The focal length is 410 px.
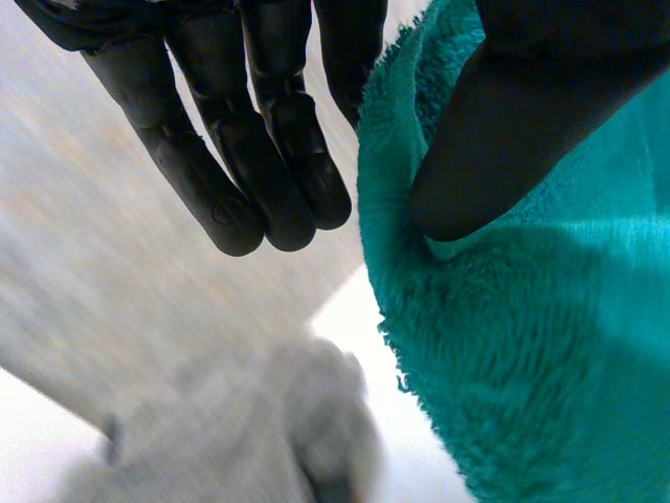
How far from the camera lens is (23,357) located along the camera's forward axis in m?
0.552

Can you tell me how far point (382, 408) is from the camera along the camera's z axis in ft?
1.471

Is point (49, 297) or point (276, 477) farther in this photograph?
point (49, 297)

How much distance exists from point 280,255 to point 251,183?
1.849 ft

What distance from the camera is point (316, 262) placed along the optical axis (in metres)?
0.718

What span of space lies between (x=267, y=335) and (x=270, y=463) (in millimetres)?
427

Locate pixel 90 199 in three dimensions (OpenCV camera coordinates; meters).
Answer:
(-0.329, -0.074, 0.547)

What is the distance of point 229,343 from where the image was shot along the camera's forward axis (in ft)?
2.204

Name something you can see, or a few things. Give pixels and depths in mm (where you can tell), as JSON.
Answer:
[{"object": "grey cloth", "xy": [242, 430], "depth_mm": 309}, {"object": "towel", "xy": [544, 347]}]

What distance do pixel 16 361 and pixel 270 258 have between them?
37.5cm

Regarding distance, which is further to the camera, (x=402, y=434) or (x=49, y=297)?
(x=49, y=297)

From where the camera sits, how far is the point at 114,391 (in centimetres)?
60.6

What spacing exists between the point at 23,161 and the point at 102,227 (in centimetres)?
11.7

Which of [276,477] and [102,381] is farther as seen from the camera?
[102,381]

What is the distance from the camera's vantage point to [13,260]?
0.526 metres

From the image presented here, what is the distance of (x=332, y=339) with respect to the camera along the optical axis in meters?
0.622

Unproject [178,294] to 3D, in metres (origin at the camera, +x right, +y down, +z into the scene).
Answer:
(-0.240, 0.061, 0.624)

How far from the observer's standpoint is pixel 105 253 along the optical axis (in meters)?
0.570
